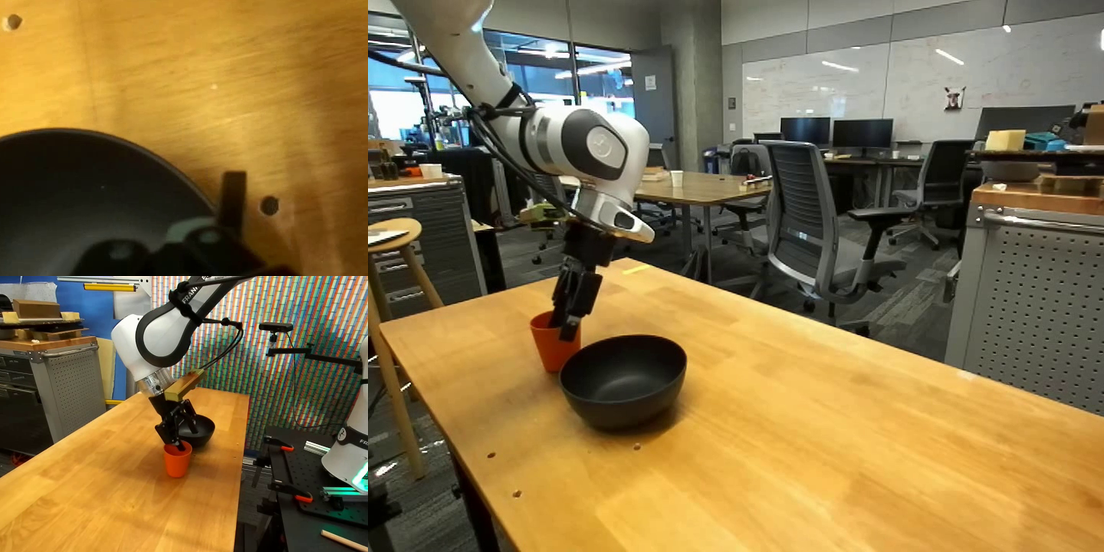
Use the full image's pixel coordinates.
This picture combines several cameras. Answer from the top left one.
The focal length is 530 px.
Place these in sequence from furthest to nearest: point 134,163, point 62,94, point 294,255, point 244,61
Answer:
1. point 62,94
2. point 244,61
3. point 294,255
4. point 134,163

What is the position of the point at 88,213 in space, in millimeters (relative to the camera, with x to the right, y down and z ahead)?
(-47, 38, 272)

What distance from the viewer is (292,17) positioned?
263mm

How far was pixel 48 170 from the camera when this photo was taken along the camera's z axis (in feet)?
0.813

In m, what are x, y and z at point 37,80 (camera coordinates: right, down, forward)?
(-0.079, -0.032, 0.308)

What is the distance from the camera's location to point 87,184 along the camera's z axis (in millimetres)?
255

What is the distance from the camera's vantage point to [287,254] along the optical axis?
24.7cm

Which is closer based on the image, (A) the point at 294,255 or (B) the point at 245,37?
(A) the point at 294,255

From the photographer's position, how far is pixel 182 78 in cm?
27.9

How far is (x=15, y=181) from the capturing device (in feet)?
0.819

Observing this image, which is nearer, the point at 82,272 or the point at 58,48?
the point at 82,272

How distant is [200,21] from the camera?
0.918 ft

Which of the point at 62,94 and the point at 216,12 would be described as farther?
the point at 62,94

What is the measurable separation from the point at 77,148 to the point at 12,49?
0.116 meters

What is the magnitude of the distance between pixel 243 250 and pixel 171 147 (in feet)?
0.536

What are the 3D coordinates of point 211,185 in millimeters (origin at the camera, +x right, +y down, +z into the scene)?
(14, 24, 265)

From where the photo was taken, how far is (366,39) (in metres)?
0.248

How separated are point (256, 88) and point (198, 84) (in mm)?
31

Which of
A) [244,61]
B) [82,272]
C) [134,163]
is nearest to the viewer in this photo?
[82,272]

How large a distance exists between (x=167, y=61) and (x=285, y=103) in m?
0.068

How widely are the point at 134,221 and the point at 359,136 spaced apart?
4.62 inches

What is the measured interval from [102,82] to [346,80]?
13.0cm

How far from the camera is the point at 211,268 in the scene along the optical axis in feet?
0.356
